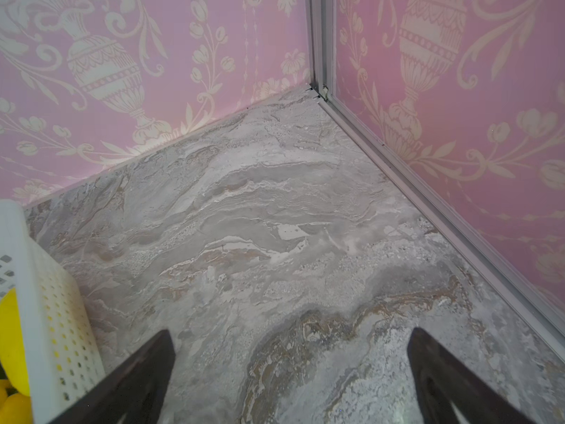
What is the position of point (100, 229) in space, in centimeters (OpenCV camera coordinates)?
(-25.2, 2.3, 33.7)

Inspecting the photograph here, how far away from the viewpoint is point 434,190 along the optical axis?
0.323 m

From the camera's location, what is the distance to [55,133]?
36.3cm

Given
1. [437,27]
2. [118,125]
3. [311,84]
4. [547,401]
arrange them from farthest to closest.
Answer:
[311,84], [118,125], [437,27], [547,401]

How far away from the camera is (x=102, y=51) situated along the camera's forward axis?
0.319 m

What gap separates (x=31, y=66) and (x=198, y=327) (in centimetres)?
36.7

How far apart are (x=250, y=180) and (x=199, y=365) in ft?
0.679

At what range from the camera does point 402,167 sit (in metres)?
0.357

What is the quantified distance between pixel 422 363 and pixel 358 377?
0.140 meters

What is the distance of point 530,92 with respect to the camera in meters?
0.184

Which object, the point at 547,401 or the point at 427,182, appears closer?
the point at 547,401

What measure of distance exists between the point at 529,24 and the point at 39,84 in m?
0.525

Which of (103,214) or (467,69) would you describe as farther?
(103,214)

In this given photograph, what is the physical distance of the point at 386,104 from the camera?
345 mm

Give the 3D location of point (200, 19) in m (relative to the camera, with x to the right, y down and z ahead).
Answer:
(-0.116, -0.255, 0.335)

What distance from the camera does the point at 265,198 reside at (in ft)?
1.025

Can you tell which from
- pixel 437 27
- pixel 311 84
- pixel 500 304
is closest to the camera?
pixel 500 304

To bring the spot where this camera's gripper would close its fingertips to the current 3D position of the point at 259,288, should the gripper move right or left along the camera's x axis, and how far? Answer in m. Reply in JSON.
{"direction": "left", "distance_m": 0.025}

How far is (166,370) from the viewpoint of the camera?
0.306 feet

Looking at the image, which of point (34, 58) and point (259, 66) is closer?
point (34, 58)

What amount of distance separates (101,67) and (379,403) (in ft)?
1.581

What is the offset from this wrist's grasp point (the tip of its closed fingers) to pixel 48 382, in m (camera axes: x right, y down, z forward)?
(-0.131, 0.040, 0.042)

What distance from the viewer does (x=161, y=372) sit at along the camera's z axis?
0.090 meters

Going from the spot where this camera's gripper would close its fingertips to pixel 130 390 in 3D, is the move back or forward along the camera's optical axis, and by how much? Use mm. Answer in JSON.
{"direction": "back", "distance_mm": 22}

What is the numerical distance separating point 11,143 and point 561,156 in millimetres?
637

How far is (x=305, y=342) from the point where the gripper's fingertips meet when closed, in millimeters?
140

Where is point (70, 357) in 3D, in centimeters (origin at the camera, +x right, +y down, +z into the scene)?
(-16.0, 10.3, 18.7)
